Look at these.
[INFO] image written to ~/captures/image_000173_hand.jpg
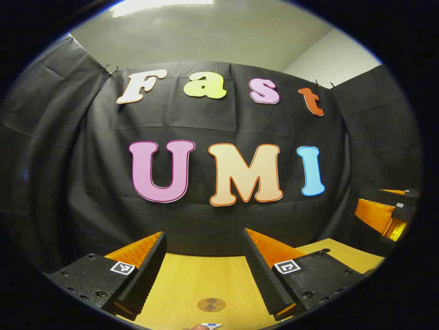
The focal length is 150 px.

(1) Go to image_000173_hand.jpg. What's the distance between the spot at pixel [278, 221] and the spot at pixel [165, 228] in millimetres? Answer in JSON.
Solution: {"value_mm": 559}
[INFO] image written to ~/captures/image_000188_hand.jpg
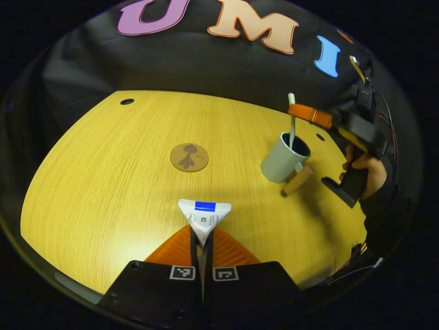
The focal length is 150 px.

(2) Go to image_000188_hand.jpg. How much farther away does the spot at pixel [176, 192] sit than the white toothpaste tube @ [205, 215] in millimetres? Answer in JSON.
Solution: {"value_mm": 116}
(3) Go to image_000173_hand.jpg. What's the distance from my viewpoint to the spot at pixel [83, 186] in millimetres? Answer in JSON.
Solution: {"value_mm": 527}
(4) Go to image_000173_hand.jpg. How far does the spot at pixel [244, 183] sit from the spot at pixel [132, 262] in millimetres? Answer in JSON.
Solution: {"value_mm": 619}
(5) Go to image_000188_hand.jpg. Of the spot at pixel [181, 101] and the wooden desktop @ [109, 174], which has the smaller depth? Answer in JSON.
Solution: {"value": "wooden desktop @ [109, 174]"}
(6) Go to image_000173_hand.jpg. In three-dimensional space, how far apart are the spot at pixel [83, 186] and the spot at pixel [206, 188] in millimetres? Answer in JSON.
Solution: {"value_mm": 680}
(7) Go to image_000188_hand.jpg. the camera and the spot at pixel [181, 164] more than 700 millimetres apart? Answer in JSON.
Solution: {"value": false}
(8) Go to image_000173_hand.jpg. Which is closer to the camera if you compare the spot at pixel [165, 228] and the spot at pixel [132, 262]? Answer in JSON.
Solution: {"value": "spot at pixel [132, 262]"}
